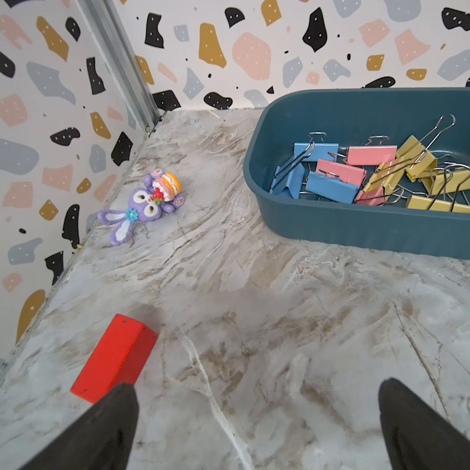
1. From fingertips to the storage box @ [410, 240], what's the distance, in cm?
18.9cm
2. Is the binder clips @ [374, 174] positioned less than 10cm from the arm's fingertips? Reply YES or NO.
NO
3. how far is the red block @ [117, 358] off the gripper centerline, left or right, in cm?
10.5cm to the left
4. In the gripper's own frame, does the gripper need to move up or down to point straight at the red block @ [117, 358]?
down
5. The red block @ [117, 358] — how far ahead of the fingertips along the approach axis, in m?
0.077m
